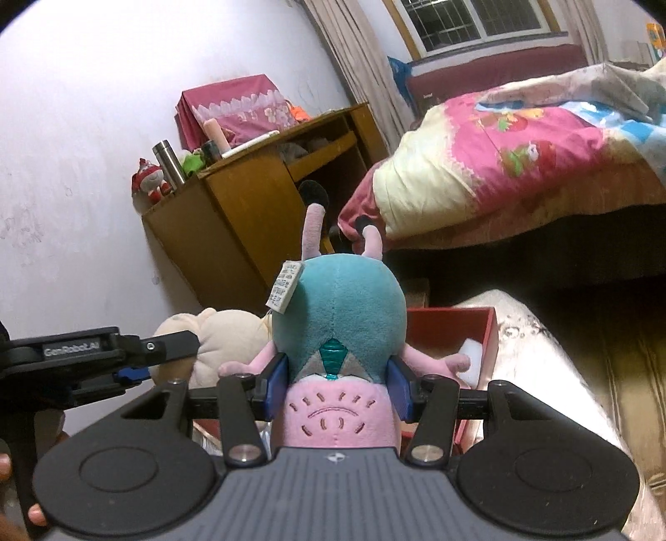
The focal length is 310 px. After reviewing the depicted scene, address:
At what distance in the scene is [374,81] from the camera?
7.318ft

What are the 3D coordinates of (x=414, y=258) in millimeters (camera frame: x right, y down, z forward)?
(151, -63, 585)

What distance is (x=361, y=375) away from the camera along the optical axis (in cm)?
10.5

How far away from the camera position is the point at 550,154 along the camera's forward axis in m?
0.365

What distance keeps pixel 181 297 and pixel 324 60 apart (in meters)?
2.457

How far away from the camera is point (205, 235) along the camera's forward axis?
89.2 centimetres

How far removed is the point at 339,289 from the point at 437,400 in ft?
0.173

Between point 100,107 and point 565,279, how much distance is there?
157.6 centimetres

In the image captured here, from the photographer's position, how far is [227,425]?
6.5cm

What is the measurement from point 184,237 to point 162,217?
120 mm

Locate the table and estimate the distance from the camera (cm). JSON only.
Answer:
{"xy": [541, 354], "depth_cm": 32.2}

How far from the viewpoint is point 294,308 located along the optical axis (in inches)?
4.50

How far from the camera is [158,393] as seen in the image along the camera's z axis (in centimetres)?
7.8

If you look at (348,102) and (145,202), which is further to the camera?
(348,102)

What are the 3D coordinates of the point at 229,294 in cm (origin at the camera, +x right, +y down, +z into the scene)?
(-37.5, 1.2, 104.3)

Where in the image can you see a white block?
(475, 362)

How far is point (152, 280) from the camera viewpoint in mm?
1021

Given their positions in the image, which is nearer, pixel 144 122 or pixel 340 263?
pixel 340 263
